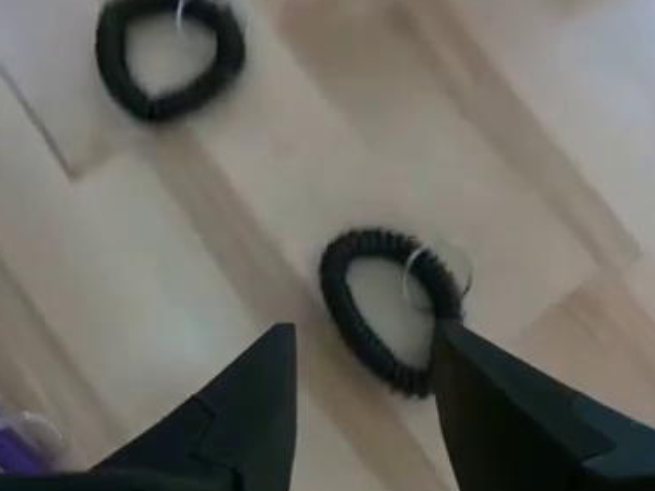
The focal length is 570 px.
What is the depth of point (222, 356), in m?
0.183
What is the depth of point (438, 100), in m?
0.199
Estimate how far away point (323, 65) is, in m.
0.200
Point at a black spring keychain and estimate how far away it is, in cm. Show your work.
Pixel: (143, 4)
Edge pixels: (103, 79), (233, 14)
Size in pixels = √((233 - 103)² + (79 - 14)²) = 145 px
Actual size ≈ 5.0 cm
Distance from the camera = focal length × actual size / size in pixels = 570 × 5.0 / 145 = 19.7 cm
